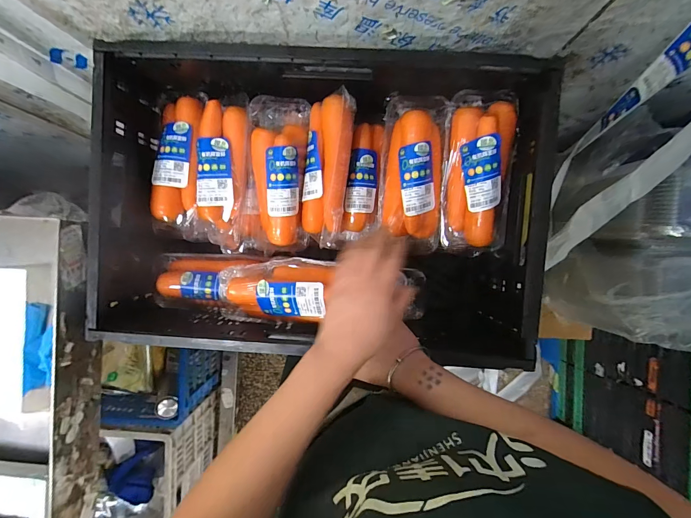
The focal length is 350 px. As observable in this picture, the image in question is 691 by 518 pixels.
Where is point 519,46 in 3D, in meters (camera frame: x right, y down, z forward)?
(0.240, -0.293, 0.481)

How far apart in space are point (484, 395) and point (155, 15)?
58.4 cm

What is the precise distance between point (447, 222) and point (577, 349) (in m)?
0.785

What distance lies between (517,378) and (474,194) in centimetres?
103.4

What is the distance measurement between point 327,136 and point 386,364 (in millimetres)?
325

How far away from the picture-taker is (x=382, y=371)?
16.41 inches

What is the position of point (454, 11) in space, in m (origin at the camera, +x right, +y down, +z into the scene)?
(0.126, -0.286, 0.403)

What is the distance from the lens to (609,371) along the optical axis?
3.015 ft

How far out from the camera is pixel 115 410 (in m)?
1.008

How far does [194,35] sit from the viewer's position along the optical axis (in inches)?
18.10

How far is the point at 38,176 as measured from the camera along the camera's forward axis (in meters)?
1.055

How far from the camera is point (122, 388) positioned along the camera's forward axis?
103.0cm

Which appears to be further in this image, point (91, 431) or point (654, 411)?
point (654, 411)

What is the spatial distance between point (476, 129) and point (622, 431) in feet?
3.038

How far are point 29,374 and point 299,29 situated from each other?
569mm

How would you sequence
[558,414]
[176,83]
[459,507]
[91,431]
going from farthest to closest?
1. [558,414]
2. [176,83]
3. [91,431]
4. [459,507]

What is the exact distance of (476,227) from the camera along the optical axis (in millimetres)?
511

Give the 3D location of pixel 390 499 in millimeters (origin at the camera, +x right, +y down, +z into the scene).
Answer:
(31, 165, 238)

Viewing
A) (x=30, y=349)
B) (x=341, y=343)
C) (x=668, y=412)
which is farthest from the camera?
(x=668, y=412)

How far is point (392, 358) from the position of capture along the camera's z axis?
16.30 inches

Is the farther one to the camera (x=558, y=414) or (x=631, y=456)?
(x=558, y=414)

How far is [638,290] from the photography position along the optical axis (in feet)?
1.886

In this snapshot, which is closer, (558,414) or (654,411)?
(654,411)
